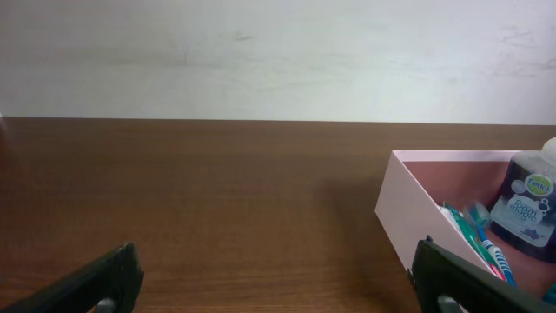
The camera is separated from pixel (148, 292) by 10.5 inches.
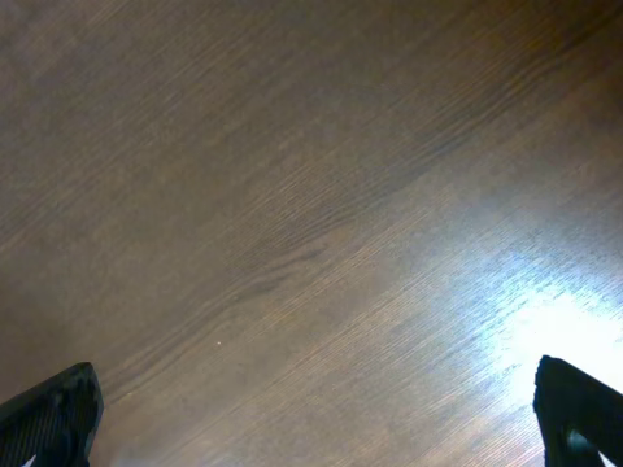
The camera is separated from pixel (526, 188) by 15.0 inches.
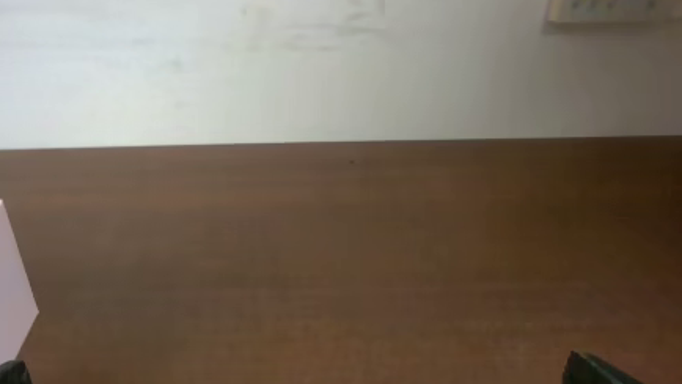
The camera is separated from pixel (272, 265) by 16.1 inches.
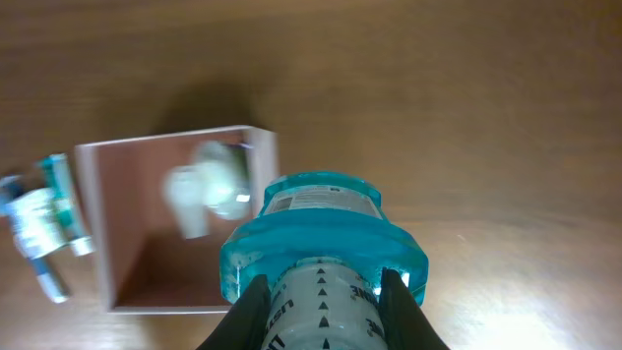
The camera is separated from pixel (596, 212) by 14.3 inches.
